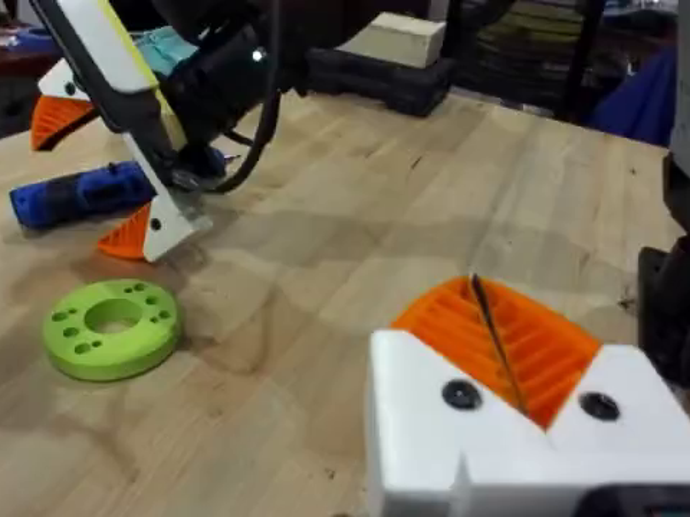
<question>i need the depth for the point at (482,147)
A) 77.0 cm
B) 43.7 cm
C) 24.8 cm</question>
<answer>A</answer>
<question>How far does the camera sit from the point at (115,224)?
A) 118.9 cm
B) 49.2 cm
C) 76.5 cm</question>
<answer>B</answer>
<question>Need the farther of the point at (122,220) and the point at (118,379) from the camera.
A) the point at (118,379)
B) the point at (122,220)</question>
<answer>B</answer>
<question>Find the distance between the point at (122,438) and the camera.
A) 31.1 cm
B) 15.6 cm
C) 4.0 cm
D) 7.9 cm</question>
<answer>A</answer>
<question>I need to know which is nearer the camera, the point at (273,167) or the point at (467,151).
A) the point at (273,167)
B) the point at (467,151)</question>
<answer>A</answer>
